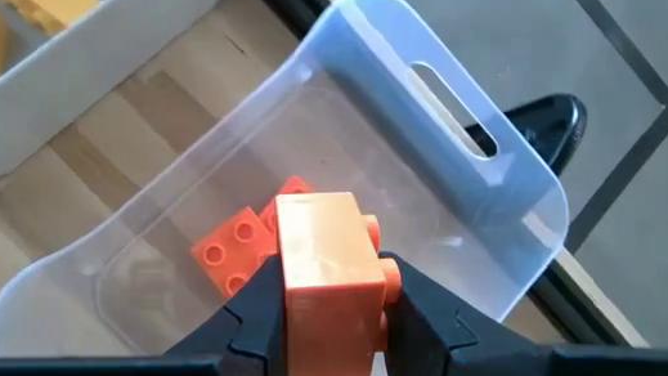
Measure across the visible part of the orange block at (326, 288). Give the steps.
Physical span: about 2.4 cm
Endpoints: (286, 291), (400, 283)
Apparent span = sqrt((400 - 286)^2 + (291 - 283)^2) = 114 px
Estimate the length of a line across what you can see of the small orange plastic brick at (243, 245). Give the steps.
Physical span: about 3.1 cm
Endpoints: (208, 274), (265, 228)
Apparent span = sqrt((265 - 208)^2 + (274 - 228)^2) = 73 px
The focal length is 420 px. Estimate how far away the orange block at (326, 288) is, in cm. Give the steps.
Depth = focal length * physical span / apparent span = 420 * 2.4 / 114 = 8.8 cm
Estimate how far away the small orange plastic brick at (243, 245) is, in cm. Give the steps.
Depth = focal length * physical span / apparent span = 420 * 3.1 / 73 = 17.8 cm
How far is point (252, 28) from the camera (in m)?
0.235
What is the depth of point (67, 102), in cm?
18.6
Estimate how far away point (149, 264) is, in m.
0.216
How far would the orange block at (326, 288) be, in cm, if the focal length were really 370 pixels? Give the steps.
Depth = focal length * physical span / apparent span = 370 * 2.4 / 114 = 7.8 cm
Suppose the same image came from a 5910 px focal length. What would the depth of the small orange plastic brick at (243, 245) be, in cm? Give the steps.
Depth = focal length * physical span / apparent span = 5910 * 3.1 / 73 = 251.0 cm
